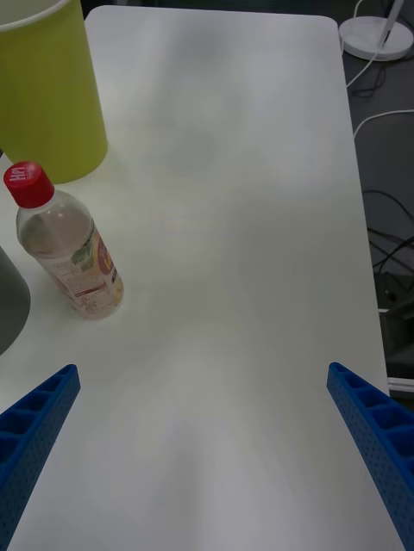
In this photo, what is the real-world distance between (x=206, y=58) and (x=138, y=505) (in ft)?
2.602

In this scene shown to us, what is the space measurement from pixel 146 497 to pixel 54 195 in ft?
0.968

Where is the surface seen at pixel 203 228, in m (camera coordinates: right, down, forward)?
(-0.003, -0.070, 0.489)

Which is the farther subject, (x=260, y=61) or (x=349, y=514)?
(x=260, y=61)

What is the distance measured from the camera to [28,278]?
460 mm

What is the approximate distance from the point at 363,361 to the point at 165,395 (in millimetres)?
230

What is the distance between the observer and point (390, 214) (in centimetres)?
153.7

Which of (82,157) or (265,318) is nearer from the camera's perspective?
(265,318)

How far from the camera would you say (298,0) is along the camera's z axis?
2.509 meters

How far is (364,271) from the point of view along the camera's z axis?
0.453 metres

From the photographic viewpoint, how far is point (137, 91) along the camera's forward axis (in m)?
0.667

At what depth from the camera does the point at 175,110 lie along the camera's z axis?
63.1 centimetres

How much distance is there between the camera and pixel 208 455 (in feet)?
1.126

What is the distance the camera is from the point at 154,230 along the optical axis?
49.2 cm

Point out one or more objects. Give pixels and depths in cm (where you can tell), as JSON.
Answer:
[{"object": "gray bin", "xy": [10, 306]}, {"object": "bottle", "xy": [67, 244], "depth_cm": 29.8}, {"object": "green bin", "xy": [52, 95], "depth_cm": 42.3}]

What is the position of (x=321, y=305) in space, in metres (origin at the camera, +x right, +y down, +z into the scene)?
(0.145, 0.035, 0.425)

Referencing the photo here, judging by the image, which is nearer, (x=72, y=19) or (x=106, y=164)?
(x=72, y=19)
